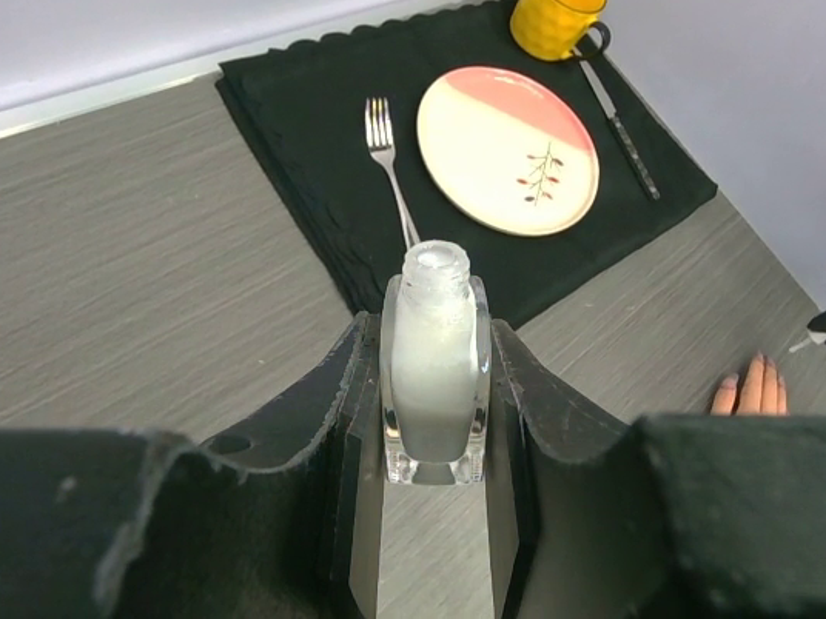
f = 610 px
Question: A snug case is made for the pink plate at pixel (509, 150) and another for the bottle at pixel (436, 317). Which case should the gripper reach for to store the pink plate at pixel (509, 150), the smaller box or the bigger box?
Answer: the bigger box

Question: In the sentence 'the pink plate at pixel (509, 150) is ___ than the bottle at pixel (436, 317)', which word makes the sentence false, smaller or bigger?
Answer: smaller

